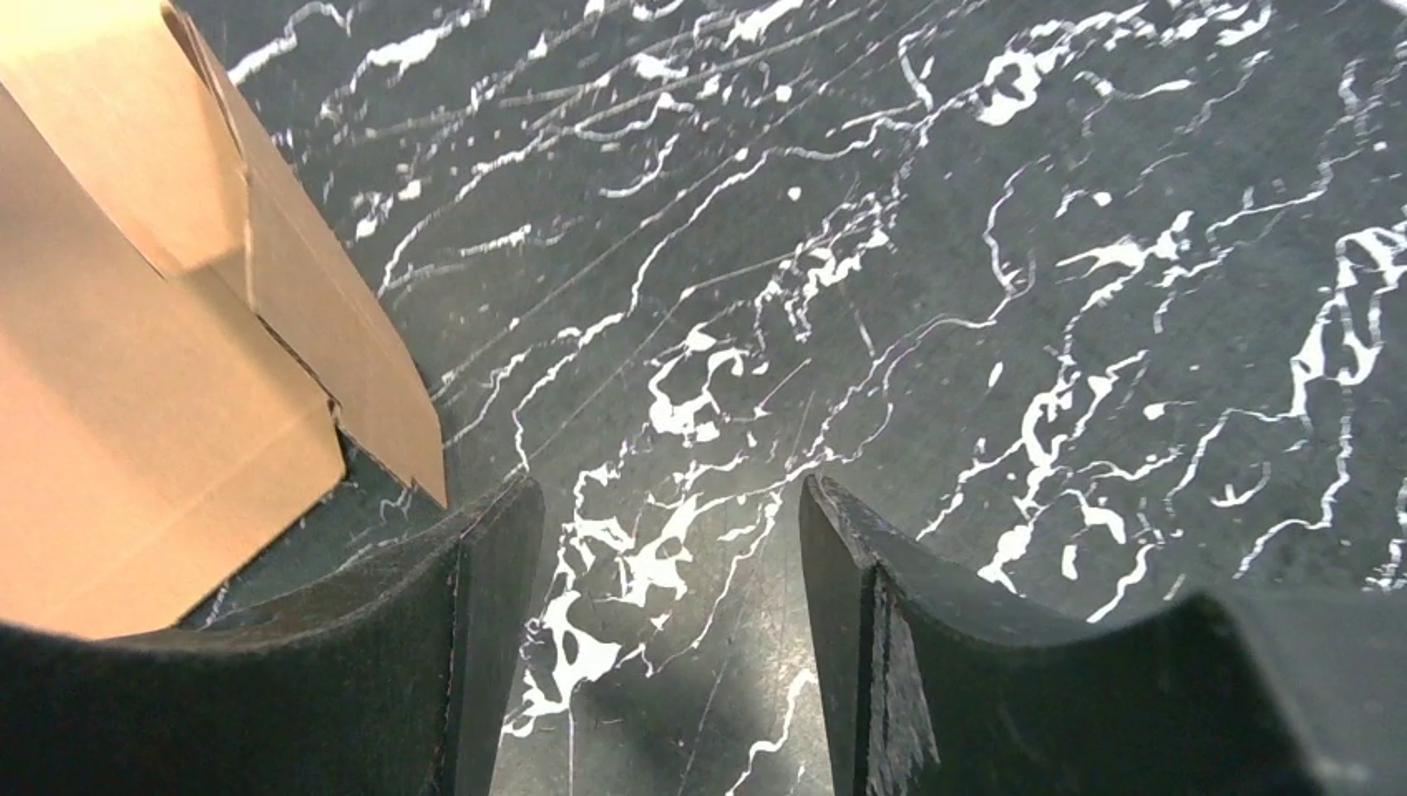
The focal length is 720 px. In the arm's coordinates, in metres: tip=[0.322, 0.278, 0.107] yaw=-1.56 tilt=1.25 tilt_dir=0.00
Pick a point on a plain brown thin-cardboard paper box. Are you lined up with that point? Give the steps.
Plain brown thin-cardboard paper box: at (203, 347)
Where the gripper would land if it went straight down: (667, 561)
Offset right in the image ≈ -0.161 m
Offset up in the image ≈ 0.073 m
Image right, in the arm's axes = (cos(yaw), sin(yaw)) = (cos(-1.56), sin(-1.56)) = (0.011, -1.000)
Image up, in the arm's axes = (-sin(yaw), cos(yaw)) = (1.000, 0.011)
Move = offset right · image right + offset up · image up = -0.161 · (0.011, -1.000) + 0.073 · (1.000, 0.011) = (0.071, 0.162) m
New position = tip + move = (0.322, 0.278) + (0.071, 0.162) = (0.393, 0.440) m
Distance to move = √(0.071² + 0.162²) = 0.177 m
Lined up (within 0.02 m)? 0.177 ≥ 0.02, so no
